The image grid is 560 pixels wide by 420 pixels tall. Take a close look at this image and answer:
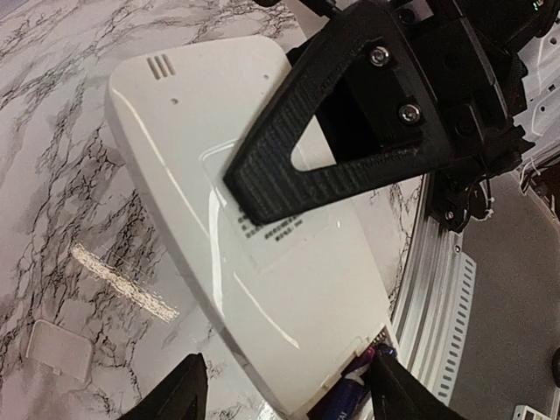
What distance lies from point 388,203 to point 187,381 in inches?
12.29

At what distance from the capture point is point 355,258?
0.090 metres

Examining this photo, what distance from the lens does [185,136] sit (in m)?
0.061

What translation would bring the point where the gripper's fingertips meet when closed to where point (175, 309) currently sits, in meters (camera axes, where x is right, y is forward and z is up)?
(-0.091, 0.128, -0.023)

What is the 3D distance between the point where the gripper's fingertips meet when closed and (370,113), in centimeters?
9.2

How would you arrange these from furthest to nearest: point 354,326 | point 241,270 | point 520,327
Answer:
point 520,327 > point 354,326 > point 241,270

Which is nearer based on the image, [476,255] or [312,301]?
[312,301]

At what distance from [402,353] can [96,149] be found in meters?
0.375

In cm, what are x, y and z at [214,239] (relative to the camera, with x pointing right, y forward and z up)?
(-1.6, 6.4, -0.5)

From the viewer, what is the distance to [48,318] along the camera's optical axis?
0.585 ft

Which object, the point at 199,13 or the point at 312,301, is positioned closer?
the point at 312,301

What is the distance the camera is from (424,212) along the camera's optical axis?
1.177 feet

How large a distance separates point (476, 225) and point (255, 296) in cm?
44.0

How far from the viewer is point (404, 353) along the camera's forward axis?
0.274 m

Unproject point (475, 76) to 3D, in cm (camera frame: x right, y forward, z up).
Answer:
(6.7, 8.1, 4.9)

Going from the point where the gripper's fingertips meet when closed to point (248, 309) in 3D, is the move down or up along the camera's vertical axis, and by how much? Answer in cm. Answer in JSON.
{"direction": "up", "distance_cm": 3.1}

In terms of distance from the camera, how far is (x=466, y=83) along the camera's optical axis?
0.084 metres

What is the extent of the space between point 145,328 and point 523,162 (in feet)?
2.467

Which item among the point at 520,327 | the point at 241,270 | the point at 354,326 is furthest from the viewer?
the point at 520,327

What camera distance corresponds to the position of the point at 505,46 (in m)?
0.130

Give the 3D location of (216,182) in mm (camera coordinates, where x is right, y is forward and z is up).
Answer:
(-15, 64, 8)

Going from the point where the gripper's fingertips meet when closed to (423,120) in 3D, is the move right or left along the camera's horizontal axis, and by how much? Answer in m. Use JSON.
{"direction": "right", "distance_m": 0.044}

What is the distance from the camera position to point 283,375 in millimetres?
72

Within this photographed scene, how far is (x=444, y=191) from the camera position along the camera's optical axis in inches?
14.56

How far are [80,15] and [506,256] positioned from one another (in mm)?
773

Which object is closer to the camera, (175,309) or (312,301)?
(312,301)

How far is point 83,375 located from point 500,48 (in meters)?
0.378
